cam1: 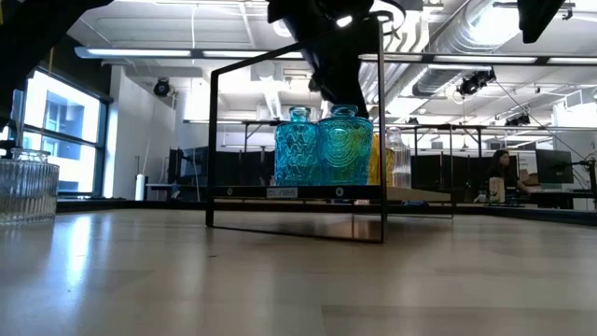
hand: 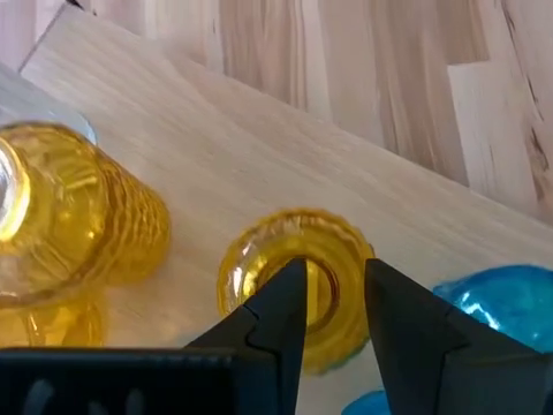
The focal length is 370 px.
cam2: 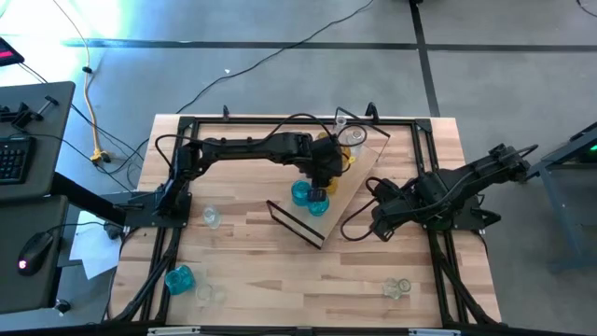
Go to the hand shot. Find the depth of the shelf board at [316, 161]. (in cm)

21.6

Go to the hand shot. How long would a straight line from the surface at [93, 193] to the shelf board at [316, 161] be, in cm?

11.8

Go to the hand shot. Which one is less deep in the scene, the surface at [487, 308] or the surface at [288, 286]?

surface at [288, 286]

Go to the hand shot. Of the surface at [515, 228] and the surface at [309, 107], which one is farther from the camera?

surface at [309, 107]

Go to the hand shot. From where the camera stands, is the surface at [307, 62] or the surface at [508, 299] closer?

surface at [508, 299]

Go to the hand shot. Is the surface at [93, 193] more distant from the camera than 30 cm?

no

